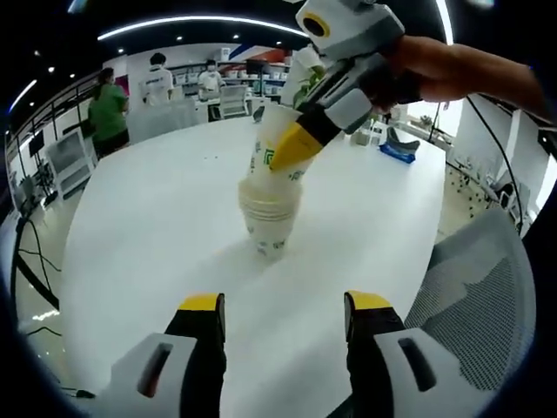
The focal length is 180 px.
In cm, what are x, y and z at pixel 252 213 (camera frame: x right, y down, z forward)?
(-3.2, 0.5, 19.8)

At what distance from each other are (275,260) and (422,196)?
0.48 m

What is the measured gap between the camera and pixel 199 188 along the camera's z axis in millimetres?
396

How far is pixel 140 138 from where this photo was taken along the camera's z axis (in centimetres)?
74.2

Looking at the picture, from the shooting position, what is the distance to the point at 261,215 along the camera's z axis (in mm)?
196

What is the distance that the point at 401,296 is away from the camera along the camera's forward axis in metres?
0.21

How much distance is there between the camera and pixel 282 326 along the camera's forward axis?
0.18 m

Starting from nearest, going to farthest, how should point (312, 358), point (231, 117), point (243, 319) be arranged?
point (312, 358)
point (243, 319)
point (231, 117)

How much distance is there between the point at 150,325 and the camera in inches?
6.07

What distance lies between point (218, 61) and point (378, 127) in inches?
215.27

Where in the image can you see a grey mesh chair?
[487,287]

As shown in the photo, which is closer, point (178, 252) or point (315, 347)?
point (315, 347)

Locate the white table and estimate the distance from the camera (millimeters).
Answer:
(157, 235), 274 millimeters

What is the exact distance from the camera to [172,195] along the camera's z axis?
0.37m

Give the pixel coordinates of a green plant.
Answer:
(305, 87)

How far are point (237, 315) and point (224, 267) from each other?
0.07 m

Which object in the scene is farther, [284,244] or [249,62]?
[249,62]

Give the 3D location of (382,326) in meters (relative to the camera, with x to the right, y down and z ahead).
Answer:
(0.045, 0.053, 0.062)

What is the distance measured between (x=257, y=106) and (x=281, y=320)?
3.41 metres

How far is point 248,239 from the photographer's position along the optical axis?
0.29 m
